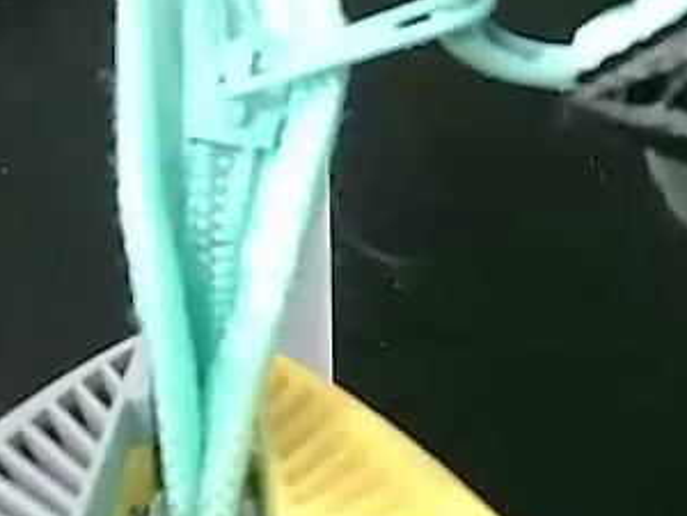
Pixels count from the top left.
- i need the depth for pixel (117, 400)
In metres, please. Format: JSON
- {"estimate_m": 0.116}
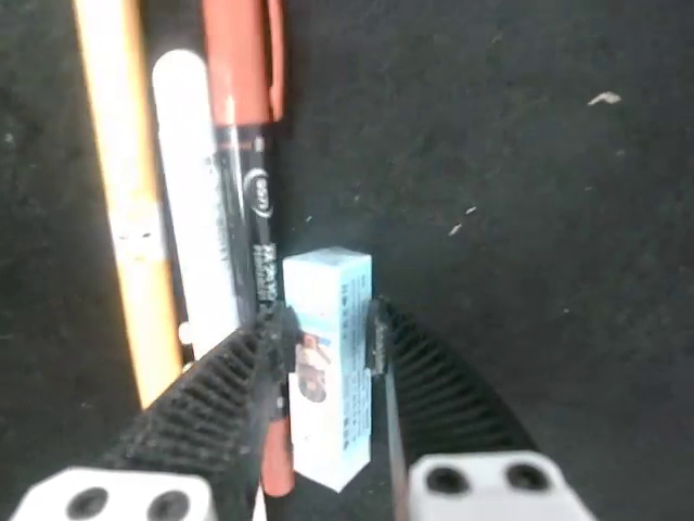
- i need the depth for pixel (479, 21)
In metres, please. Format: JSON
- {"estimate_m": 0.111}
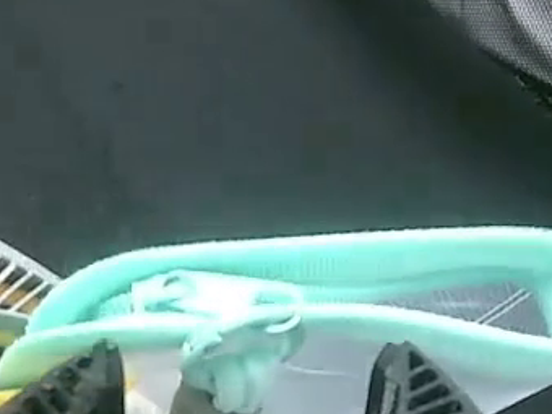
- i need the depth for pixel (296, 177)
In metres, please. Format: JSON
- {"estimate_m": 0.438}
